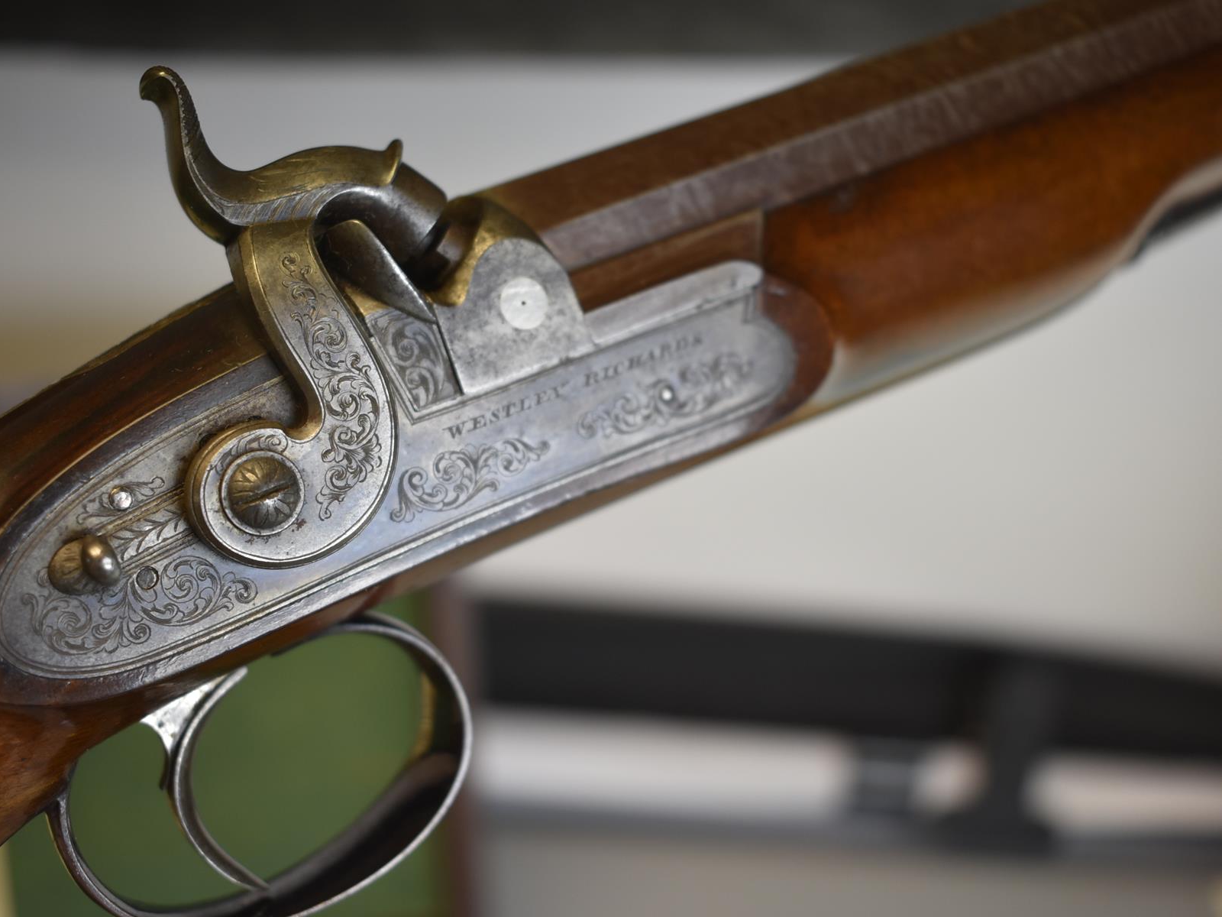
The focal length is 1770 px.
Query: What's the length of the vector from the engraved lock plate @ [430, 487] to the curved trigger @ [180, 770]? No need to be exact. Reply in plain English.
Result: I'd say 6cm.
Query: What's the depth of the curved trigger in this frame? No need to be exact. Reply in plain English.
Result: 27cm.
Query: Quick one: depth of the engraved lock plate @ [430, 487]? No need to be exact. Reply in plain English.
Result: 26cm from the camera.
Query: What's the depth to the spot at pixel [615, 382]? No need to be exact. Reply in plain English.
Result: 27cm or so.
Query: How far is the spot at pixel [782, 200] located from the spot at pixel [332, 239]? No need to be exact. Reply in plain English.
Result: My estimate is 8cm.
